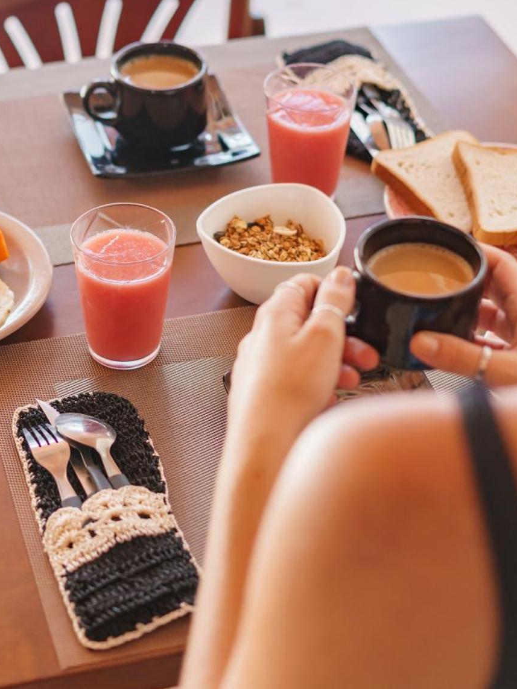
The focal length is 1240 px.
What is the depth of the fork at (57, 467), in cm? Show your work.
Edge pixels: (36, 427), (80, 507)
Actual size ≈ 7.2 cm
Size in pixels = √((80 − 36)² + (507 − 427)²) = 91 px
Distance from the camera = focal length × actual size / size in pixels = 1240 × 7.2 / 91 = 98.1 cm
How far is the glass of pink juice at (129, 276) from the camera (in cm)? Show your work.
Edge pixels: (122, 202), (122, 370)
Actual size ≈ 14.4 cm
Size in pixels = 370 − 202 = 168 px
Distance from the camera = focal length × actual size / size in pixels = 1240 × 14.4 / 168 = 106.3 cm
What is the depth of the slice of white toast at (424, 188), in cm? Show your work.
Edge pixels: (377, 153), (471, 231)
Actual size ≈ 12.8 cm
Size in pixels = √((471 − 377)² + (231 − 153)²) = 122 px
Distance from the camera = focal length × actual size / size in pixels = 1240 × 12.8 / 122 = 130.1 cm
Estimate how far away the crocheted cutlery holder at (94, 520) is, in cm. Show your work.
Edge pixels: (63, 398), (146, 635)
Actual size ≈ 18.2 cm
Size in pixels = √((146 − 63)² + (635 − 398)²) = 251 px
Distance from the camera = focal length × actual size / size in pixels = 1240 × 18.2 / 251 = 89.9 cm
